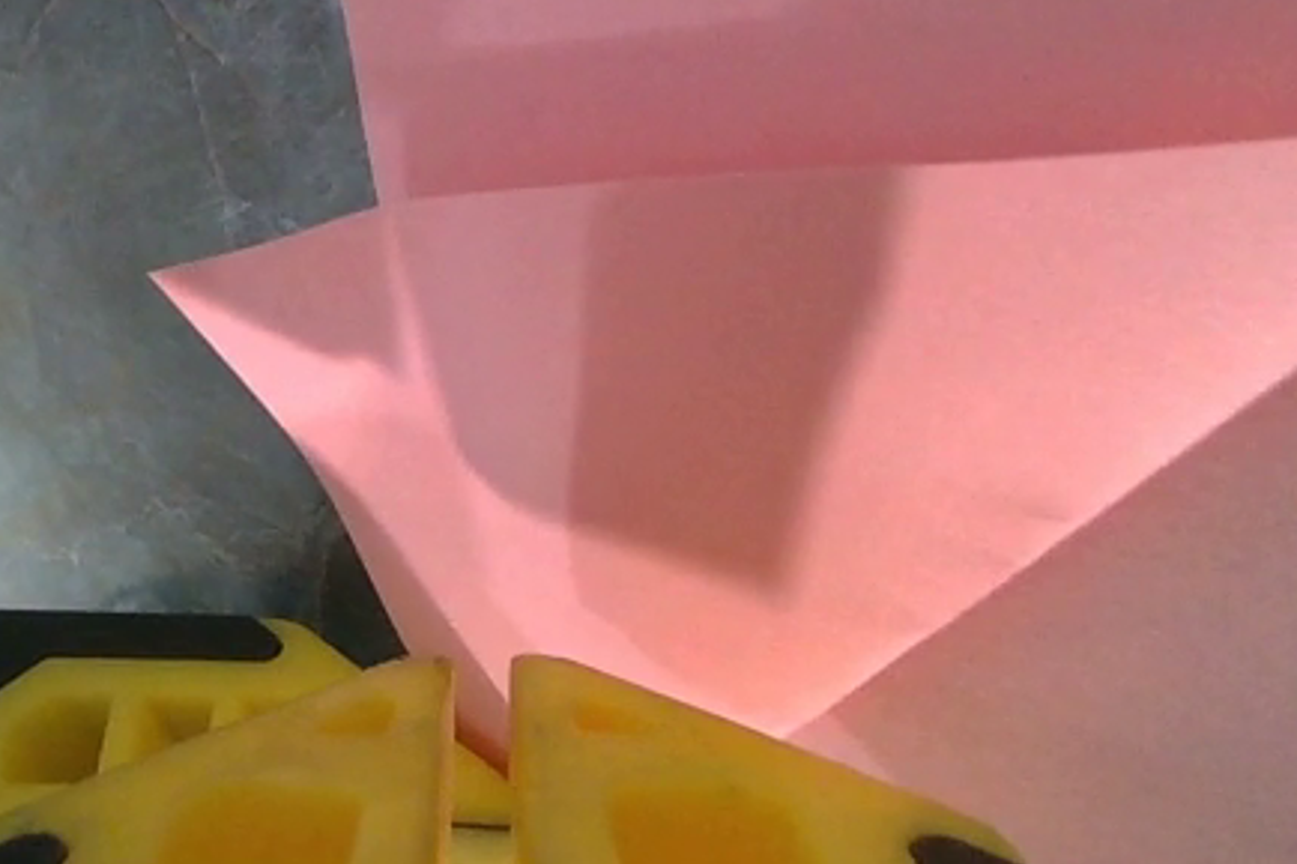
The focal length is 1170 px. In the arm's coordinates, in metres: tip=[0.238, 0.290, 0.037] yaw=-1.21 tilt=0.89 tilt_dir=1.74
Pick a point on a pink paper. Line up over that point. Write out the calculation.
Pink paper: at (703, 440)
Spot straight below the gripper: (651, 623)
Offset right in the picture ~ 0.004 m
Offset up in the picture ~ 0.020 m
Picture right, in the arm's axes = (cos(yaw), sin(yaw)) = (cos(-1.21), sin(-1.21)) = (0.353, -0.936)
Picture up, in the arm's axes = (-sin(yaw), cos(yaw)) = (0.936, 0.353)
Move = offset right * picture right + offset up * picture up = 0.004 * (0.353, -0.936) + 0.020 * (0.936, 0.353) = (0.020, 0.003) m
Target = tip + move = (0.238, 0.290) + (0.020, 0.003) = (0.258, 0.293) m
Length of the move = sqrt(0.020**2 + 0.003**2) = 0.02022 m
Lined up before the move (within 0.02 m)? 0.02022 >= 0.02, so no
